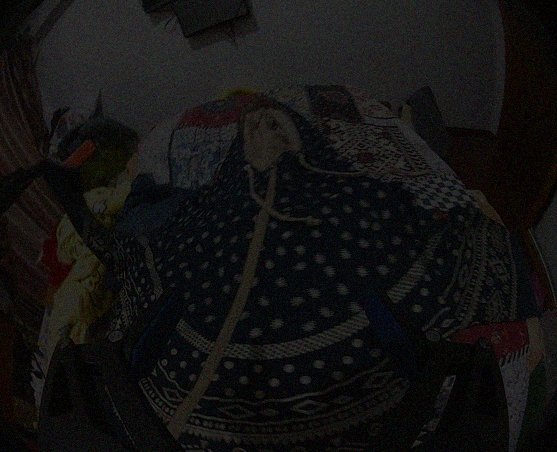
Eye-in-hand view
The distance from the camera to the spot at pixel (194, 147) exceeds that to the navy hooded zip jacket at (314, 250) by 26.9 cm.
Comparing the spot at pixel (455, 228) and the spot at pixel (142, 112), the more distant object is the spot at pixel (142, 112).
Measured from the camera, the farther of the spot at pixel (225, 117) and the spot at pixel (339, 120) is the spot at pixel (225, 117).
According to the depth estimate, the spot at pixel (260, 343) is 17.2 cm from the camera.
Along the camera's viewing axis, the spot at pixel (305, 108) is 43.9 cm out.
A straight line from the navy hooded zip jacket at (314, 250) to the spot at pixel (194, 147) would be 42.8 cm long.
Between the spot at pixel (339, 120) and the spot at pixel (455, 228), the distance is 35.0 cm.
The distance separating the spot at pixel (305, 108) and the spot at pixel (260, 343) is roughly 46.4 cm.
